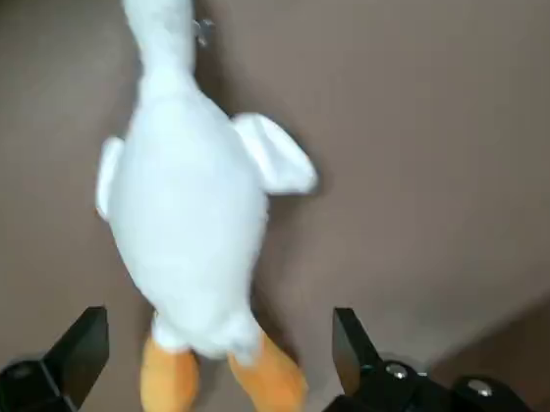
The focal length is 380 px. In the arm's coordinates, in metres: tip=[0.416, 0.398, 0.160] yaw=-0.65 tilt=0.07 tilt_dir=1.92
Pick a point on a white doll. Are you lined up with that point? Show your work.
White doll: at (189, 179)
Where the gripper would land: (238, 257)
Gap right in the image ≈ -0.028 m
Gap up in the image ≈ 0.049 m
Image right, in the arm's axes = (cos(yaw), sin(yaw)) = (cos(-0.65), sin(-0.65)) = (0.796, -0.605)
Image up, in the arm's axes = (-sin(yaw), cos(yaw)) = (0.605, 0.796)
Move = gap right × image right + gap up × image up = -0.028 × (0.796, -0.605) + 0.049 × (0.605, 0.796) = (0.007, 0.056) m
New position = tip + move = (0.416, 0.398) + (0.007, 0.056) = (0.423, 0.454) m
Distance to move = √(0.007² + 0.056²) = 0.056 m
Lined up (within 0.02 m)? 0.056 ≥ 0.02, so no
